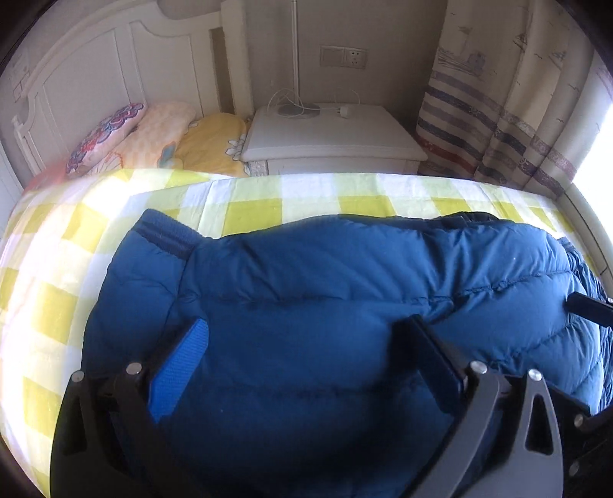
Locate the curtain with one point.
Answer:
(498, 107)

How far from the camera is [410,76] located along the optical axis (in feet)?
2.267

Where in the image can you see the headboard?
[96,69]

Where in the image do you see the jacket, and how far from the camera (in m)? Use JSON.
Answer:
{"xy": [326, 307], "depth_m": 0.109}

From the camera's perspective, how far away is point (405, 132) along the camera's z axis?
66.4cm

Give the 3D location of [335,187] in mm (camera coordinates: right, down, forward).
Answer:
(33, -71, 252)

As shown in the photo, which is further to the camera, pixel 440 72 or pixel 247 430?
pixel 440 72

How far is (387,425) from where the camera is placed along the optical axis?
0.080 m

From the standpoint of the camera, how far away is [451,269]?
0.372ft

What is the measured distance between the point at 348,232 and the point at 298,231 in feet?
0.091

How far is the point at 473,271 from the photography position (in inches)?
4.33

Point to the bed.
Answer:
[58, 268]

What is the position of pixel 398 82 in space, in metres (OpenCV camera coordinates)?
(0.376, -0.686, 0.726)

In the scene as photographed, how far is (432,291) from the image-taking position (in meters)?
0.110

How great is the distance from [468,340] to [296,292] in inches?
3.74

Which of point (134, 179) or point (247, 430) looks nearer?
point (247, 430)

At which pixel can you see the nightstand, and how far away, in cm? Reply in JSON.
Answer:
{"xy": [330, 134], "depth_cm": 62.4}

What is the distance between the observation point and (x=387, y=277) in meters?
0.113

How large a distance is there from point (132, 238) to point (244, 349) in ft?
0.372

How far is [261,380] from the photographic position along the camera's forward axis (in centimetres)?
9.4

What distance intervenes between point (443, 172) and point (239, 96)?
781 mm

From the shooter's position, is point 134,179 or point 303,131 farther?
point 303,131
